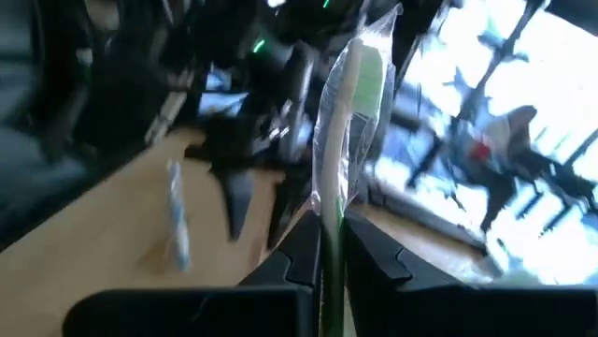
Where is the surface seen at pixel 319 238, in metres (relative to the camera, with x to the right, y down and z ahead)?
(0.004, 0.019, 0.080)

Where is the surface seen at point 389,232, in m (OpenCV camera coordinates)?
(0.166, 0.128, 0.596)

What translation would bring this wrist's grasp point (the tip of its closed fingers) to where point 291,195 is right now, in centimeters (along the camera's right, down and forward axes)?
(-2.4, 0.8, 18.7)

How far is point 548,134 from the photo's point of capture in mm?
3176

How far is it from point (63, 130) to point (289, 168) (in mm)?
1084

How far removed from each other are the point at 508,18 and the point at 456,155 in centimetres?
150.9

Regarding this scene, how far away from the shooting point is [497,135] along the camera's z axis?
2.83m

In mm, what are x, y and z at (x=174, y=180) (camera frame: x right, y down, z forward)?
(-196, 19, 449)

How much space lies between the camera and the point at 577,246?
3033 mm

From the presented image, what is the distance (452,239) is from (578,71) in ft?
11.60

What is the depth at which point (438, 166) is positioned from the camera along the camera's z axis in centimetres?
291.7

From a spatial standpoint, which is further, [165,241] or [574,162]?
[574,162]

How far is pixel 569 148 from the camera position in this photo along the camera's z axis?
316.2 centimetres

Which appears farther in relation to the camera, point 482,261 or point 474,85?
point 474,85

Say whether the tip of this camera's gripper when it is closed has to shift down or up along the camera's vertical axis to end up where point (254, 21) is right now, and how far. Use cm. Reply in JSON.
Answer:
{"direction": "up", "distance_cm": 13.7}

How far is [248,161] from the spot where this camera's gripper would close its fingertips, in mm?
221

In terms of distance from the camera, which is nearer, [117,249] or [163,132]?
[117,249]

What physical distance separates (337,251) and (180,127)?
57.7 centimetres

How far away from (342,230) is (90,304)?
68mm

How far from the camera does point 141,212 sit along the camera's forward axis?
37.4 cm

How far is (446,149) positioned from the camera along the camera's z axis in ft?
9.46

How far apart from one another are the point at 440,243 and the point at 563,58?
139.13 inches

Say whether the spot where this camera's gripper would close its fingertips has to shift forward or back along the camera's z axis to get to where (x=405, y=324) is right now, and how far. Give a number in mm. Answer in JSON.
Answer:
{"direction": "back", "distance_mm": 57}

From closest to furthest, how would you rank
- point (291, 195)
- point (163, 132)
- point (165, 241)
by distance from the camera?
point (291, 195), point (165, 241), point (163, 132)

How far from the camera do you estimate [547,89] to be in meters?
3.10

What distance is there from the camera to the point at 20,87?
0.98m

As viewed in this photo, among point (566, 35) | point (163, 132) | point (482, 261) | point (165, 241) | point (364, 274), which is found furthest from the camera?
point (566, 35)
